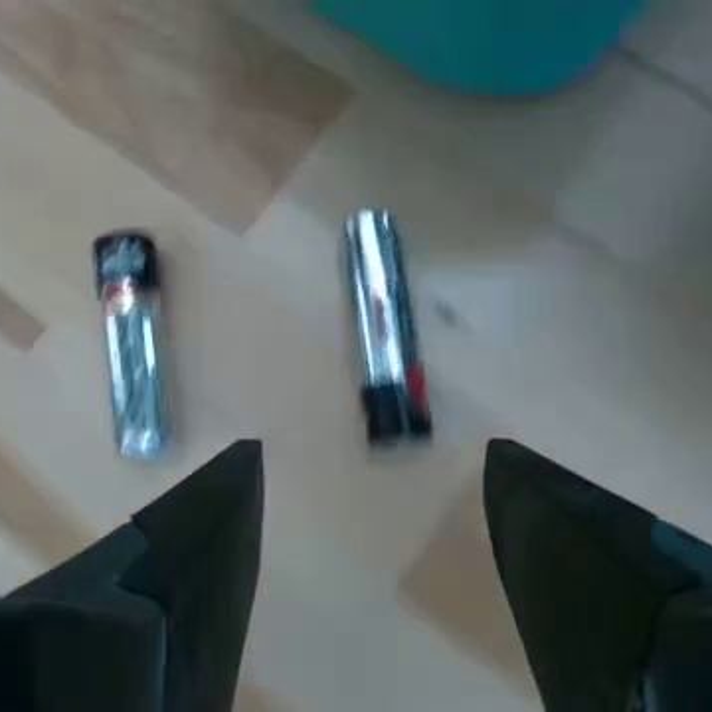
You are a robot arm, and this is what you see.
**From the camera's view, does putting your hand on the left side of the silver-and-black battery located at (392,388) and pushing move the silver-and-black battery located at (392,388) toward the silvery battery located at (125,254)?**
No.

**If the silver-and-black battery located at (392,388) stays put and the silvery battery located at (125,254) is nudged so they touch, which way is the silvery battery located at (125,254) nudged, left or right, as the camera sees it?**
Right.

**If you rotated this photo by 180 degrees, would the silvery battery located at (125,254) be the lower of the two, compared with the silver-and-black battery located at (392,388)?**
Yes.

